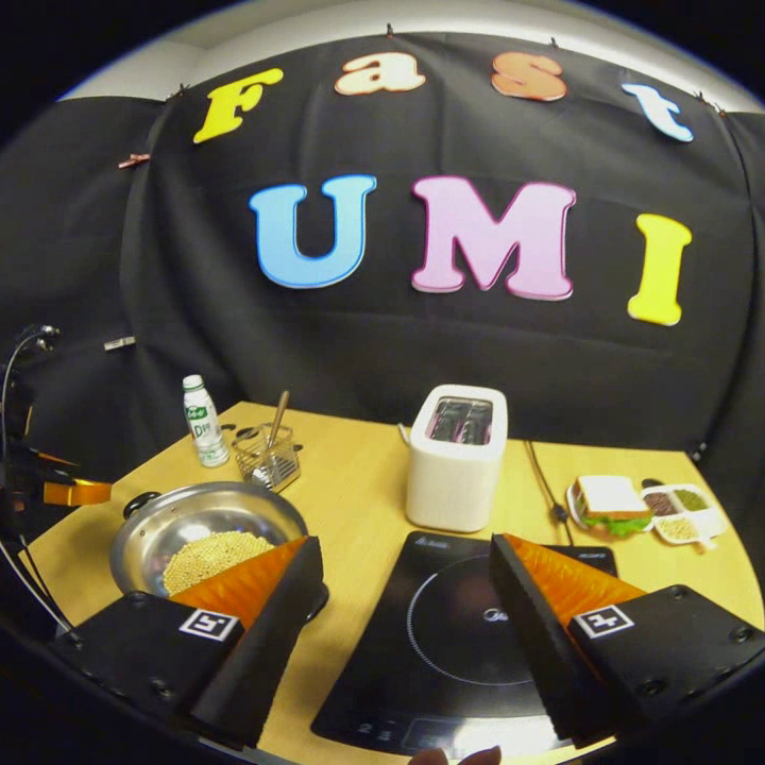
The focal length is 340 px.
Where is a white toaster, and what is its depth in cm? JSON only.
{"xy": [458, 437], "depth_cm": 45.6}
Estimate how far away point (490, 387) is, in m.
0.832
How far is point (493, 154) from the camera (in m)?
0.608
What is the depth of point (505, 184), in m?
0.636
